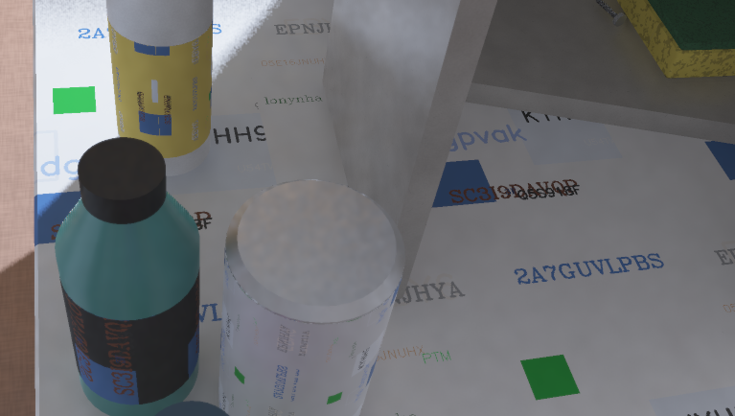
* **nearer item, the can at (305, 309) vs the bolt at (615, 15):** The can
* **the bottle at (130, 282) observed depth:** 32cm
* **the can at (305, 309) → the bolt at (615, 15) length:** 41cm
